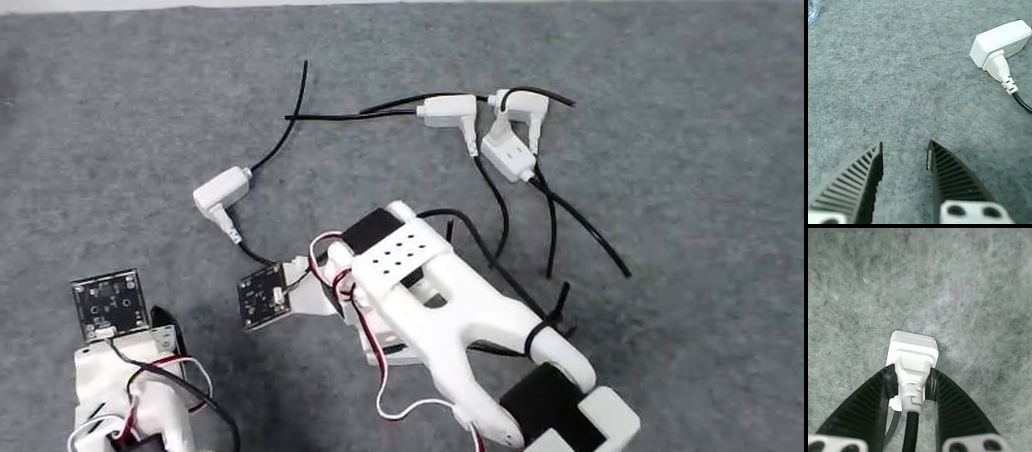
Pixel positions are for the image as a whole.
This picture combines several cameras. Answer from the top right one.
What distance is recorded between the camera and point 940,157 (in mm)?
114

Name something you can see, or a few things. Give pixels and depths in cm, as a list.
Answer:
- plug [1000, 70]: 19.4 cm

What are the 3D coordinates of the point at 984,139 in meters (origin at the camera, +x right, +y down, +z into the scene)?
(0.055, 0.024, 0.190)

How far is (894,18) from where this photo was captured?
10.11 inches

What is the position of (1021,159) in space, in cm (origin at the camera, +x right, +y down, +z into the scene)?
(8.2, 3.9, 18.2)

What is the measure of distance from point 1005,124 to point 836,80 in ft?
0.59

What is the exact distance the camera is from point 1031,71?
0.21 meters

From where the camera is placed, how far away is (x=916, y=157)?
0.625 feet

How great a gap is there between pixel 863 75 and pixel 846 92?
0.03 metres

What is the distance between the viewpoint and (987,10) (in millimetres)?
247

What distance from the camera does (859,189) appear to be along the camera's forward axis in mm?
87

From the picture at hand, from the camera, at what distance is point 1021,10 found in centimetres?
24.3

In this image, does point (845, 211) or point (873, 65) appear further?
point (873, 65)

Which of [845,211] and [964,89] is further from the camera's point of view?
[964,89]

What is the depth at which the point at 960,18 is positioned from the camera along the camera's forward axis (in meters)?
0.25

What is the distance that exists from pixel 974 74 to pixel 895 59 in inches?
3.38

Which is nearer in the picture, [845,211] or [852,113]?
[845,211]

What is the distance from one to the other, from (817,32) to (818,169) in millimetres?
172
